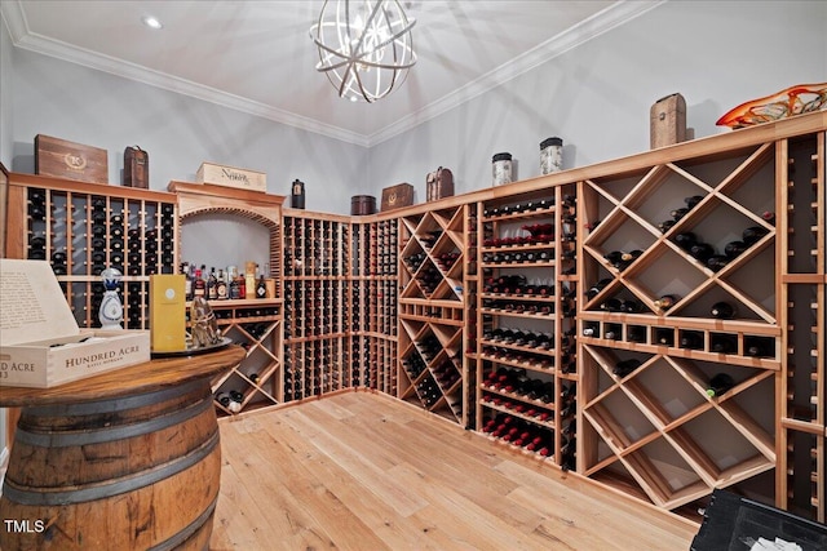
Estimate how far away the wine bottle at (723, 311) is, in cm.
182.6
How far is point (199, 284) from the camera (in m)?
3.105
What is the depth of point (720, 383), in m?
1.823
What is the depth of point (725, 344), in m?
1.836
